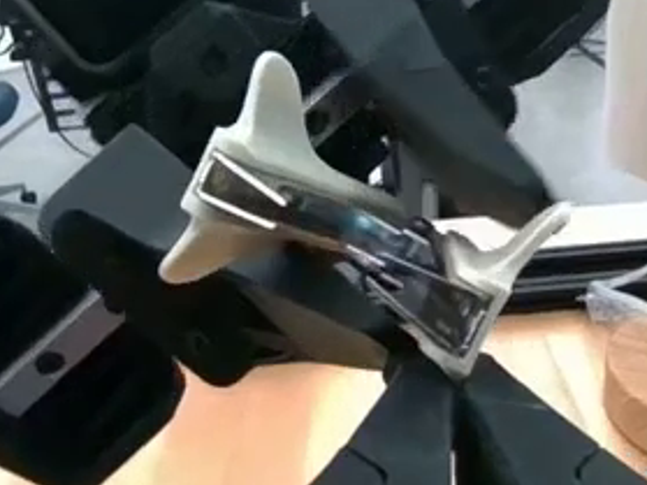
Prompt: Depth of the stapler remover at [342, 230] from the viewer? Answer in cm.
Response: 11.7 cm.

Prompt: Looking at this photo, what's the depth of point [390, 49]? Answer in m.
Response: 0.147 m.

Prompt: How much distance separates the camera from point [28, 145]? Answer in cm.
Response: 333.5 cm.

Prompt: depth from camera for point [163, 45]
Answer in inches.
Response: 6.9 in.

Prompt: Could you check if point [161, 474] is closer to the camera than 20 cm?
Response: No.

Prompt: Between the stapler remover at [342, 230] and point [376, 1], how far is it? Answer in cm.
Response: 6.0 cm.

